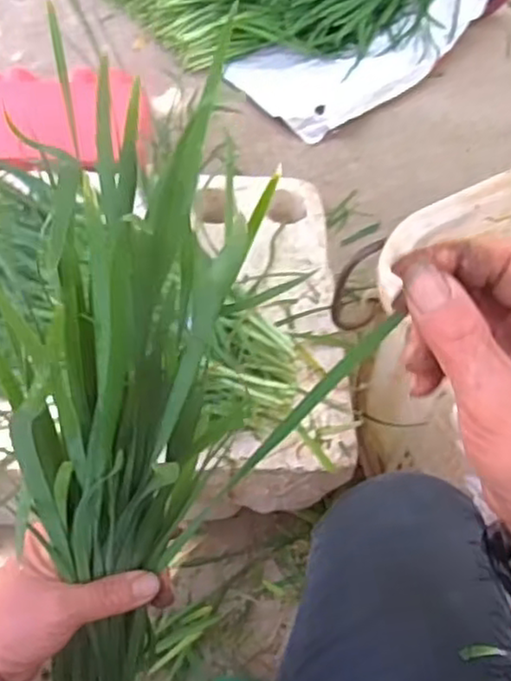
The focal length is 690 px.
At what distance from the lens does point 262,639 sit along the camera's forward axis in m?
0.767

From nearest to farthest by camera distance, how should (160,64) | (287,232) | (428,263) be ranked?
1. (428,263)
2. (287,232)
3. (160,64)

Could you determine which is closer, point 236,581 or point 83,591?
point 83,591

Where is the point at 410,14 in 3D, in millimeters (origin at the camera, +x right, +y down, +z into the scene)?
(267, -566, 1272)

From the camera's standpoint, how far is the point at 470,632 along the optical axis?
1.524 feet

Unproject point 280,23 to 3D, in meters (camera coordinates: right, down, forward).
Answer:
(0.037, -0.525, 1.198)

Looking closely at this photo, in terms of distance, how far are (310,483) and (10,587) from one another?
1.190 feet

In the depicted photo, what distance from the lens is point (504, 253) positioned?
0.905 ft

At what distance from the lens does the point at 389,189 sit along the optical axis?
111.2cm

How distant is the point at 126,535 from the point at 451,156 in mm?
973

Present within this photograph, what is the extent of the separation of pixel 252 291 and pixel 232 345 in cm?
11.9

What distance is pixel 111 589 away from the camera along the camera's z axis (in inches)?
14.78

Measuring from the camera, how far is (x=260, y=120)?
45.72 inches

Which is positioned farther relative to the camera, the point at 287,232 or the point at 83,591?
the point at 287,232

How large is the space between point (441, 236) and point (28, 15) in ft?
3.333

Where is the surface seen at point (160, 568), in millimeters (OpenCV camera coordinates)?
(-55, 133, 392)

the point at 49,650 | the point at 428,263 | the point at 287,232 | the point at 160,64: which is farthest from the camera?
the point at 160,64

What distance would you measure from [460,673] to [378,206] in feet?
2.465

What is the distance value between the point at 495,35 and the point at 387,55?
0.747ft

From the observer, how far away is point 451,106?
1.226 metres

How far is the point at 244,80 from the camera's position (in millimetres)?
1186

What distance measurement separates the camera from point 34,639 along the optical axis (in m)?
0.354
